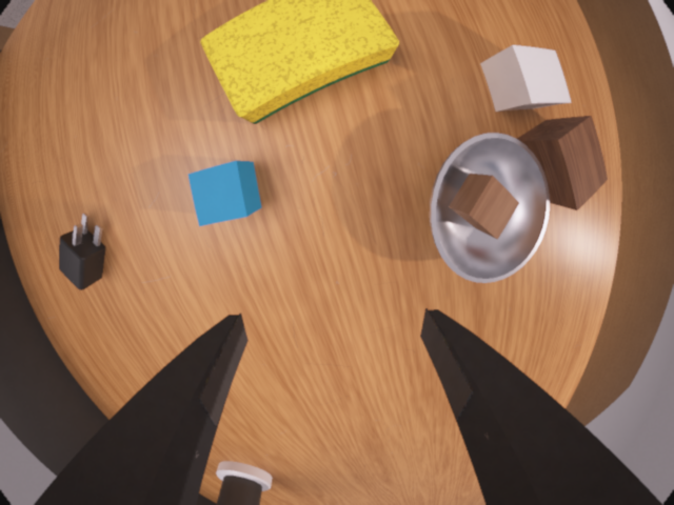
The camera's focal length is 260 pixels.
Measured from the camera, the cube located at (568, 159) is 4.1 inches away.
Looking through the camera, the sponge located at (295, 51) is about 4.1 inches away.
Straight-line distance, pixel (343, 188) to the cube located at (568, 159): 5.8 inches.
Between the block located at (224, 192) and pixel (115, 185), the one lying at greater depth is pixel (115, 185).
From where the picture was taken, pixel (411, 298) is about 7.2 inches away.
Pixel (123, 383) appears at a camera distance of 8.8 inches.
